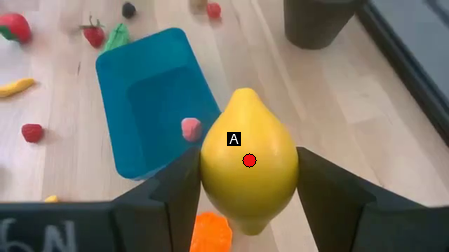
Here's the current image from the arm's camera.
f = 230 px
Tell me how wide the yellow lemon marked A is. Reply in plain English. For the yellow lemon marked A, the width is 0.046 metres.
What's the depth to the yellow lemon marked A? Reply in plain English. The yellow lemon marked A is at a depth of 0.088 metres.
